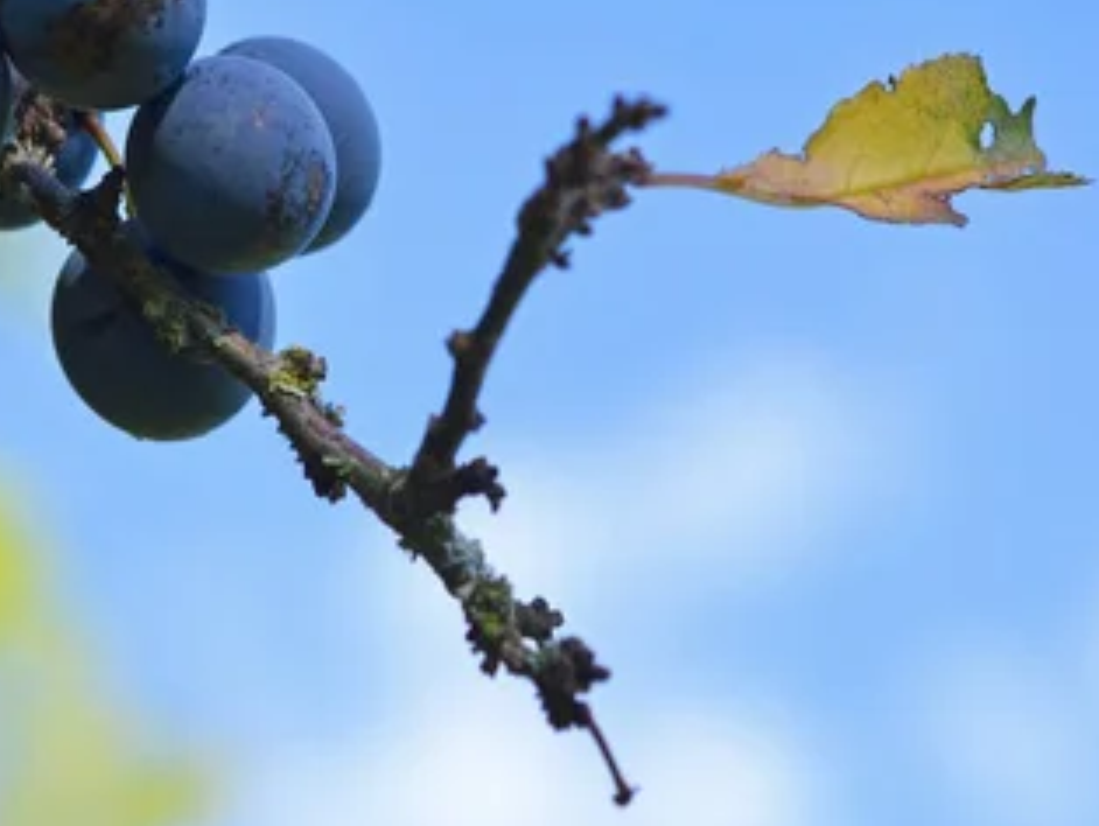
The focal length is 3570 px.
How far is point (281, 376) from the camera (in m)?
0.187
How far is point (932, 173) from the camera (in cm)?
20.0
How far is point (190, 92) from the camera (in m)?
0.201
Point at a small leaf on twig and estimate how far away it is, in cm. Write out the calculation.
Pixel: (901, 152)
Endpoints: (652, 183), (1034, 127)
Apparent size = sqrt((1034 - 652)^2 + (183 - 127)^2) = 386 px
Actual size ≈ 2.2 cm
Distance from the camera = focal length * actual size / apparent size = 3570 * 2.2 / 386 = 20.3 cm
